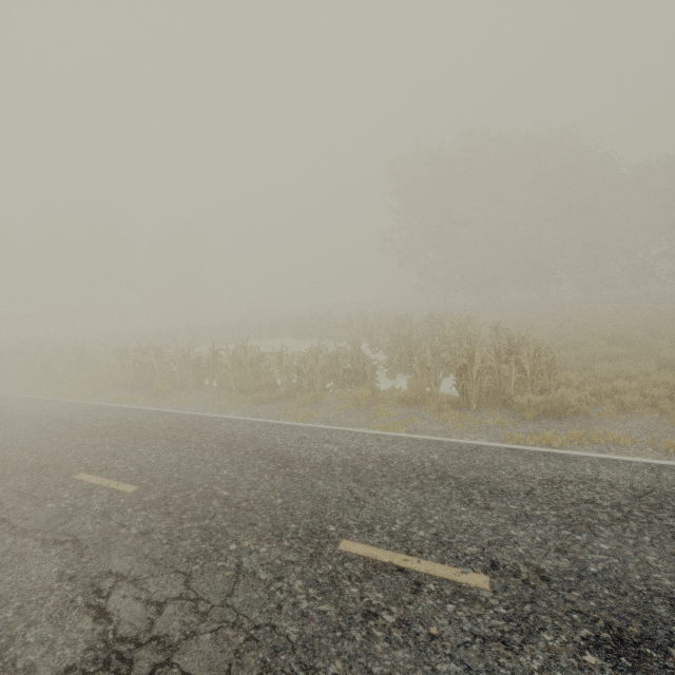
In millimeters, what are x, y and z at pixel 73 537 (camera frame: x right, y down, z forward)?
(-3908, 2956, 4992)

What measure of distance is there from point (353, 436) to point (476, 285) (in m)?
29.8

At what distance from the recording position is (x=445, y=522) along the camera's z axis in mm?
4621

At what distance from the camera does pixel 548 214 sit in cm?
3238

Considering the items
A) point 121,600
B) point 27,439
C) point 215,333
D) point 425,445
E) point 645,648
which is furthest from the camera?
point 215,333

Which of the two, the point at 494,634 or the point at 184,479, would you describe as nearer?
the point at 494,634

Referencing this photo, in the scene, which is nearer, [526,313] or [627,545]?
[627,545]

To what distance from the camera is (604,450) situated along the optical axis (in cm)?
653

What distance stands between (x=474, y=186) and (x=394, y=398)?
1203 inches

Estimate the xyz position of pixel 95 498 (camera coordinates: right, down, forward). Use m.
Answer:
(-4.27, 2.84, 5.95)

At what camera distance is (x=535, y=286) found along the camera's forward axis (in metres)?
32.9

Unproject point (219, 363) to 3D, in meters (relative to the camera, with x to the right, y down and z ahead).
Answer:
(-5.05, 1.11, 14.49)

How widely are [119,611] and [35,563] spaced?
186 cm

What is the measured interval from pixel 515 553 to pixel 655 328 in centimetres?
1752

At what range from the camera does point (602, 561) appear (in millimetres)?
3799

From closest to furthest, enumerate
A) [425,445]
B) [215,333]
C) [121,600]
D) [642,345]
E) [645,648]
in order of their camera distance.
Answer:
1. [645,648]
2. [121,600]
3. [425,445]
4. [642,345]
5. [215,333]

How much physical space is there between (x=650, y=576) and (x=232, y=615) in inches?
174

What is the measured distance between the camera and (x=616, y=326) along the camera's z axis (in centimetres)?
1838

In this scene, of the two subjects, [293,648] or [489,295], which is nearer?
[293,648]

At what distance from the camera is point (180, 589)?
393 centimetres
